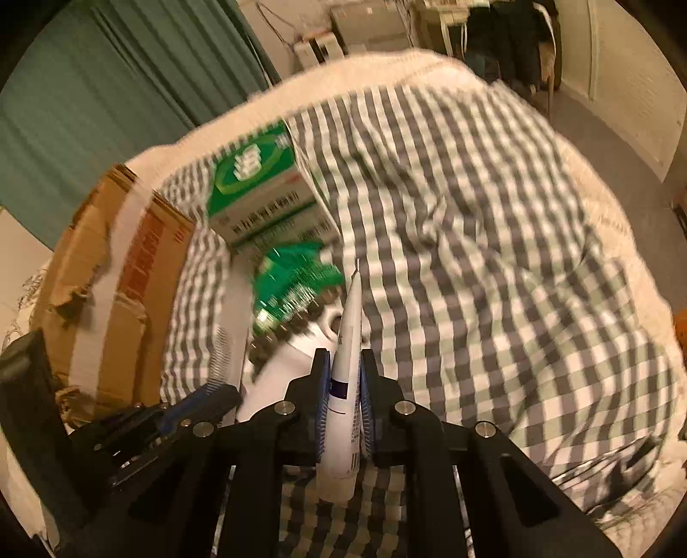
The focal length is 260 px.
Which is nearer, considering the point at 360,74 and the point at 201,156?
the point at 360,74

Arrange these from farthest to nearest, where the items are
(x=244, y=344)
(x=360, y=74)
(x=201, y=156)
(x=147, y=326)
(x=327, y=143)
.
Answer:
(x=201, y=156) → (x=360, y=74) → (x=327, y=143) → (x=147, y=326) → (x=244, y=344)

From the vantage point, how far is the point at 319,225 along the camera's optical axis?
181mm

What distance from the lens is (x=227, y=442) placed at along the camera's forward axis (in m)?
0.063

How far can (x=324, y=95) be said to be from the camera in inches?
12.95

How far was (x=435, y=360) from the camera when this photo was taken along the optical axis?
14.7 cm

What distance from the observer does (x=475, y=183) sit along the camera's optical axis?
179mm

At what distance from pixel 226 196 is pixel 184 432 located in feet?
0.466

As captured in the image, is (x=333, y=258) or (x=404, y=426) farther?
(x=333, y=258)

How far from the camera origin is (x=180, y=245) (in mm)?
274

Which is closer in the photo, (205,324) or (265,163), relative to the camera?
(265,163)

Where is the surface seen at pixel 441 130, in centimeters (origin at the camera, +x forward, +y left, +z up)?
(20.1, -9.1, 14.5)

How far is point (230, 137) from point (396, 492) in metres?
0.503

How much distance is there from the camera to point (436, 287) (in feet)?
0.545

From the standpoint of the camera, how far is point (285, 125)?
0.170 meters

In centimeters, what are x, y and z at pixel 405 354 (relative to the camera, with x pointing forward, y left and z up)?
(15.4, -3.7, -4.0)

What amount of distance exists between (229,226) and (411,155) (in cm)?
16.0

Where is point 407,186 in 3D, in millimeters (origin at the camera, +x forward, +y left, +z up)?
(204, -53, 84)

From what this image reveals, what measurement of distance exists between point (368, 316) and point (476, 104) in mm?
230

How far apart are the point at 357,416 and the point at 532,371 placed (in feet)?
0.348

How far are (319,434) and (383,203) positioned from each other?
0.180 meters

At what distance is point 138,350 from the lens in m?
0.187

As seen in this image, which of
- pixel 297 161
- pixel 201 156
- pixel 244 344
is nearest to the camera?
pixel 297 161
